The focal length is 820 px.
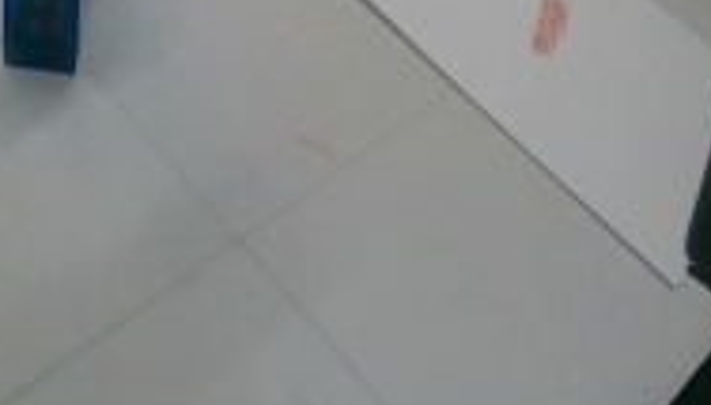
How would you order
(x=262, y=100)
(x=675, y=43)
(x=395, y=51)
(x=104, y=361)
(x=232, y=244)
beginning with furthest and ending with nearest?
(x=675, y=43), (x=395, y=51), (x=262, y=100), (x=232, y=244), (x=104, y=361)

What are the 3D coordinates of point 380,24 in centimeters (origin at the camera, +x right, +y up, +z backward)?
(0.7, 6.0, -28.0)

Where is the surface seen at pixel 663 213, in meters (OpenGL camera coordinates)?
(0.096, -0.003, -0.277)

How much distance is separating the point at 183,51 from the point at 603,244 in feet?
0.460

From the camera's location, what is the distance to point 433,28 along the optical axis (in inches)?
11.28

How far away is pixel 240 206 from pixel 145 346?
49 millimetres

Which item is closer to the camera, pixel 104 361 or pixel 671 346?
pixel 104 361

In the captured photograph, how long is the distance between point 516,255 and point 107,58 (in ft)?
0.437

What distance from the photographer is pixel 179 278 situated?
209 mm

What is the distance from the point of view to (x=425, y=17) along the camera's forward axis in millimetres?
288

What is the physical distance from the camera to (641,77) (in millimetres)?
307

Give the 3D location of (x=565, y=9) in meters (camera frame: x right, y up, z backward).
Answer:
(0.076, 0.071, -0.314)

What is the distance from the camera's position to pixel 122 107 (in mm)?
229

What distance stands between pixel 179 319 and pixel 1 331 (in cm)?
4.3

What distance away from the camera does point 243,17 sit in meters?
0.262

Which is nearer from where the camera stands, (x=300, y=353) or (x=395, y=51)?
(x=300, y=353)

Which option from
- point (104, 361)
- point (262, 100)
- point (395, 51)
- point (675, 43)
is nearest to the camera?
point (104, 361)

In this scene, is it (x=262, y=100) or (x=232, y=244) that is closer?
(x=232, y=244)

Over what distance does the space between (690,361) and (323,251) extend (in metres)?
0.109

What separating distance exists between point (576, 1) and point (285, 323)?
18.0 cm

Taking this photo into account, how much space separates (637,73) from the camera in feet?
1.009

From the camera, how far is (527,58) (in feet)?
0.965

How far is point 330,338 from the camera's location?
21.5 centimetres
